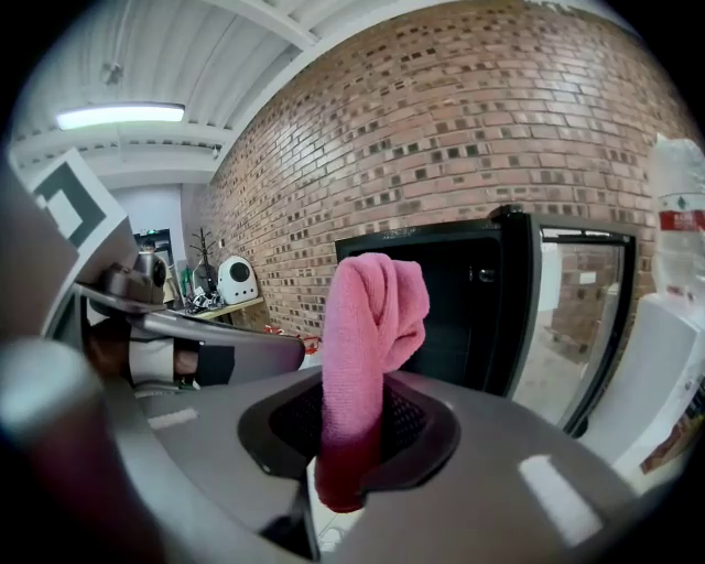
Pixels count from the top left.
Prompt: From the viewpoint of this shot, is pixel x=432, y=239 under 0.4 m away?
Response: Yes.

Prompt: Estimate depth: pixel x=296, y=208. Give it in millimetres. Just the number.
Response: 943

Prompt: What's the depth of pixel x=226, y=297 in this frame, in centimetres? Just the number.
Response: 119.9

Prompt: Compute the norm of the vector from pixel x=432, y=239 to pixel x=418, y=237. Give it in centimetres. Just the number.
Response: 2.7

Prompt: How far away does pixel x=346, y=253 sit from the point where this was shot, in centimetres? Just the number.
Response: 38.8

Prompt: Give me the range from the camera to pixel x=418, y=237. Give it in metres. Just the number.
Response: 0.292

